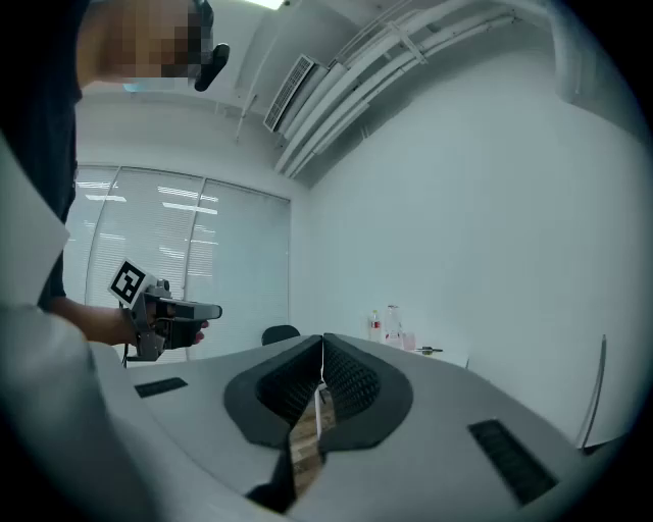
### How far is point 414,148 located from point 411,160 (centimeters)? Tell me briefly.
The direct distance between point 414,148 and point 411,160 works out to 11.2 centimeters.

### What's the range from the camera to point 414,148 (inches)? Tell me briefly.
Point 414,148 has a depth from the camera of 36.9 inches.

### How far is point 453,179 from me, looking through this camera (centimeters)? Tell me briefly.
Relative to the camera, point 453,179 sits at a depth of 73.0 centimeters.

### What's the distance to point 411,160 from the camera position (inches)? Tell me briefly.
The estimated depth of point 411,160 from the camera is 37.9 inches.

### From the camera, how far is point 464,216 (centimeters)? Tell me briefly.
The estimated depth of point 464,216 from the camera is 68.5 centimeters.

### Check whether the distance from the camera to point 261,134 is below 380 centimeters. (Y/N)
Y.

